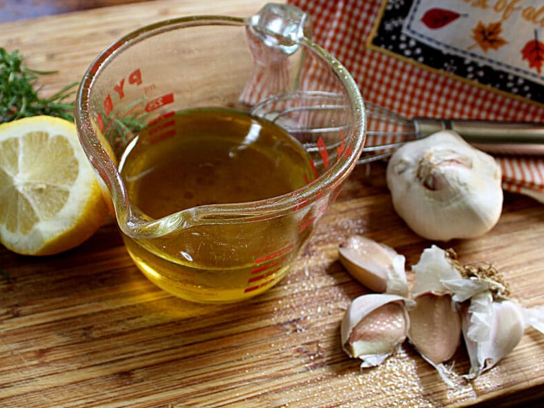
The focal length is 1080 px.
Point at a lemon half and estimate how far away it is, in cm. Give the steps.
Pixel: (38, 187)
Edges: (9, 121), (67, 248)
Apparent span = sqrt((67 - 9)^2 + (248 - 121)^2) = 140 px
Physical span ≈ 5.2 cm
Distance = focal length * physical span / apparent span = 1080 * 5.2 / 140 = 40.1 cm
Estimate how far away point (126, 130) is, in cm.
42.1
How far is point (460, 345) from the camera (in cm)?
39.0
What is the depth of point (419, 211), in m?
0.416
